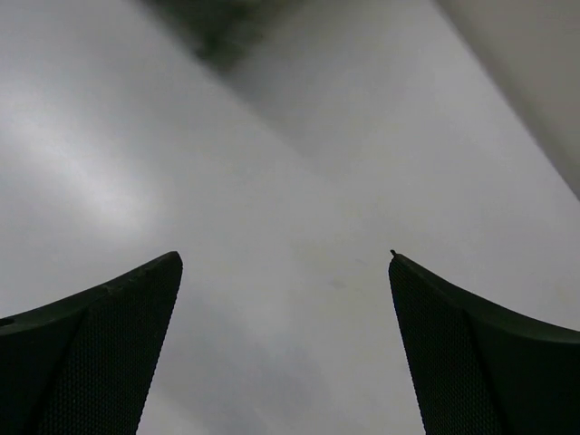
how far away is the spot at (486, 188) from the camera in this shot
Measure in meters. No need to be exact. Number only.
0.45
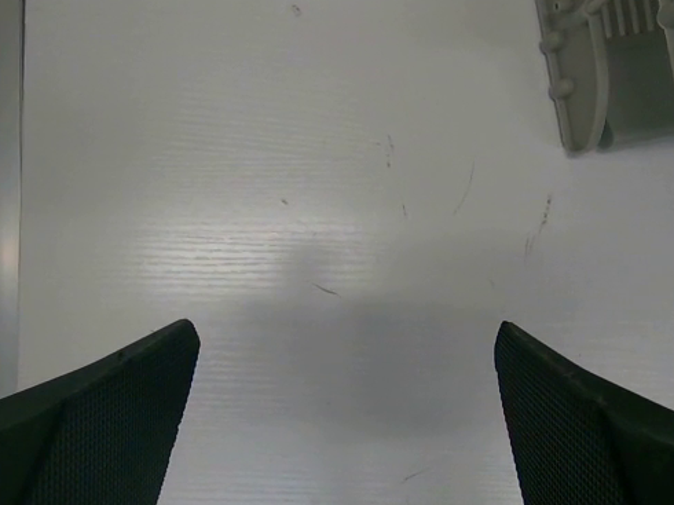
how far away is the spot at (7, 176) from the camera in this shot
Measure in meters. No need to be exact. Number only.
0.33
